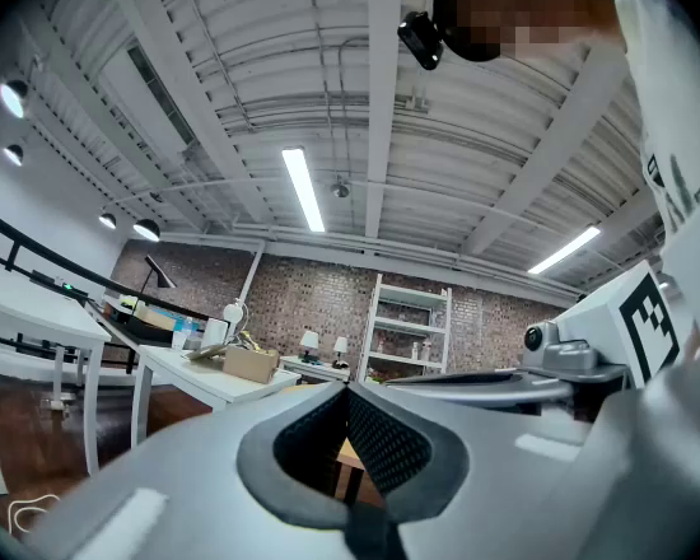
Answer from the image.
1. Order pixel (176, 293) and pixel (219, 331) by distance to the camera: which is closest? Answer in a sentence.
Comparing pixel (176, 293) and pixel (219, 331), the smaller distance from the camera belongs to pixel (219, 331).
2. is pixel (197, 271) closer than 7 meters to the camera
Yes.
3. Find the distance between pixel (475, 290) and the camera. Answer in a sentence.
The photo places pixel (475, 290) at a depth of 2.9 meters.
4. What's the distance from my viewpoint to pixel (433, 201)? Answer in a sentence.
The depth at pixel (433, 201) is 2.3 meters.
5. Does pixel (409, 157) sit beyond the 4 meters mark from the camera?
No.
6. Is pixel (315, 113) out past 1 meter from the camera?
Yes.
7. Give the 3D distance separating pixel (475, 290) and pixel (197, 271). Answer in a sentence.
The vector from pixel (475, 290) to pixel (197, 271) has a length of 5.2 meters.
